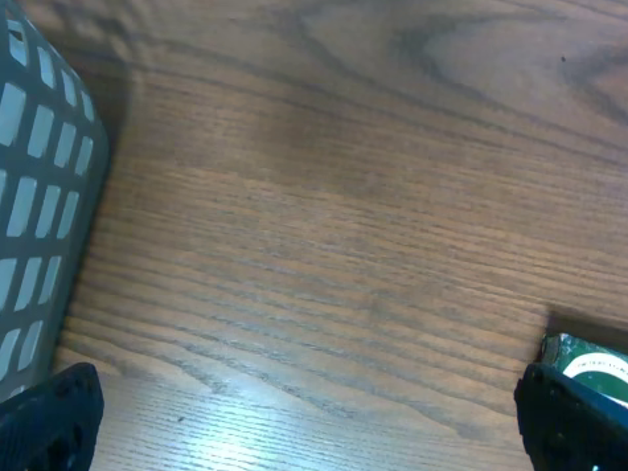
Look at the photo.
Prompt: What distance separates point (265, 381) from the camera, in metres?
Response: around 0.277m

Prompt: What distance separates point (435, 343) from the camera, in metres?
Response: around 0.279m

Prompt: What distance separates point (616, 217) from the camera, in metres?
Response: around 0.284m

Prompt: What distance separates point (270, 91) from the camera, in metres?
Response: around 0.290m

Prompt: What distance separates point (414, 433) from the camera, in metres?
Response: around 0.275m

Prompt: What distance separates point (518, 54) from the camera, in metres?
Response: around 0.291m

